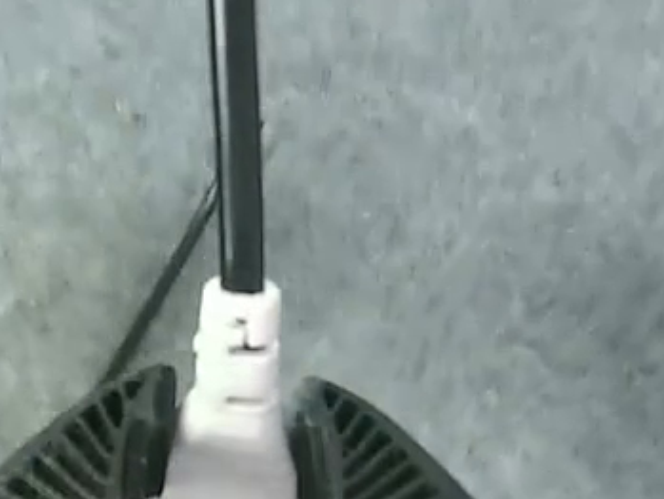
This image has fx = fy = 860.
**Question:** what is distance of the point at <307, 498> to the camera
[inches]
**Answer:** approx. 4.9 inches

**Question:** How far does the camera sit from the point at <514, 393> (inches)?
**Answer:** approx. 12.0 inches

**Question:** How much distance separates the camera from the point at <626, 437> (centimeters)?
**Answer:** approx. 30.5 centimeters

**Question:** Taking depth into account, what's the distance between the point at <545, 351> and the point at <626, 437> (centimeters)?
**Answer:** approx. 4.0 centimeters

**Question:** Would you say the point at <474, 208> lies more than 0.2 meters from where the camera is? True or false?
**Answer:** true

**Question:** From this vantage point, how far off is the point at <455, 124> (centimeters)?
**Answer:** approx. 31.8 centimeters

